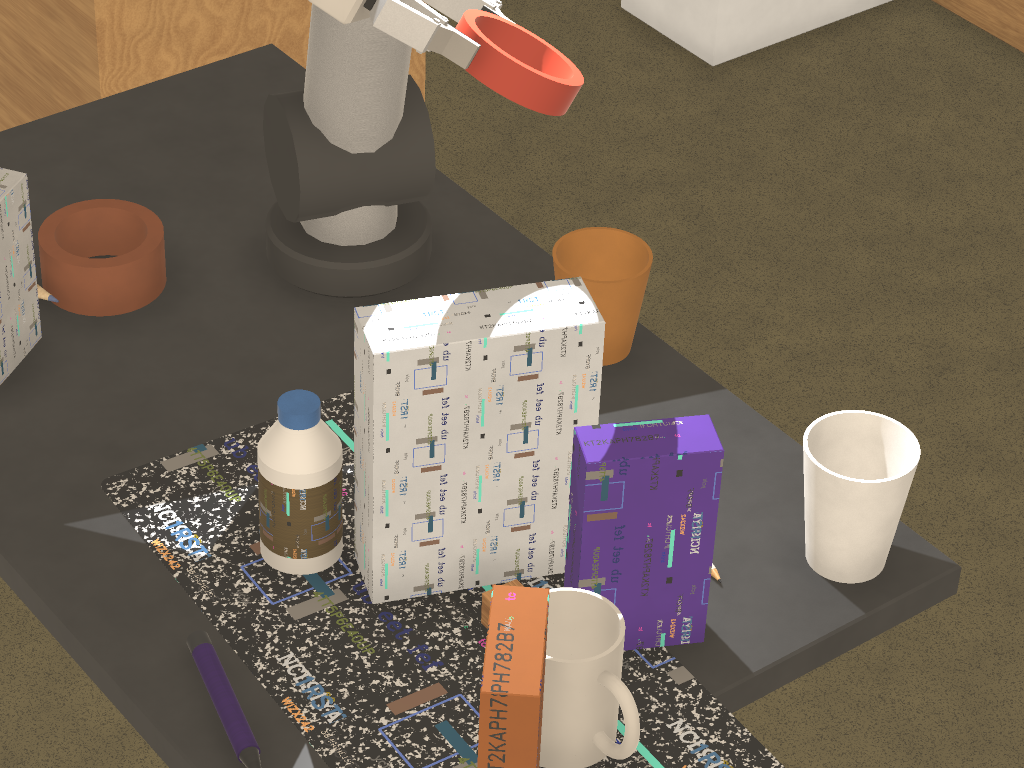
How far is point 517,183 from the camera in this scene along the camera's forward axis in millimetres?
3444

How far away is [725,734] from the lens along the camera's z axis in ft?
5.76

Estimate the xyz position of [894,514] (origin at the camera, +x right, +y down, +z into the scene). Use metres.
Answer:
(0.273, 0.093, 1.848)

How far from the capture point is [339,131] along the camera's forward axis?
207.0cm

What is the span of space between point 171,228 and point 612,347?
1.361 feet

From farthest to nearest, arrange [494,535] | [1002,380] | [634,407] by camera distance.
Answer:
[1002,380] > [634,407] > [494,535]

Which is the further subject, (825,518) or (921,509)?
(921,509)

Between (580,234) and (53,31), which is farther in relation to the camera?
(53,31)

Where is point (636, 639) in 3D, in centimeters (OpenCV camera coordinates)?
(8.7, 17.9, 181.2)

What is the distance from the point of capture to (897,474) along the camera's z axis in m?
1.88

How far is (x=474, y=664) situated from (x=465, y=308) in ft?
0.82

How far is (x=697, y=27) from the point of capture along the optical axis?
3702 mm

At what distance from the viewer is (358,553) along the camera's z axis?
6.140 ft

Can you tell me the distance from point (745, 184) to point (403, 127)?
1420mm

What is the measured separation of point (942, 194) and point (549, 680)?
1.92m

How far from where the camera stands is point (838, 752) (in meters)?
2.61

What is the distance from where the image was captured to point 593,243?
6.859ft
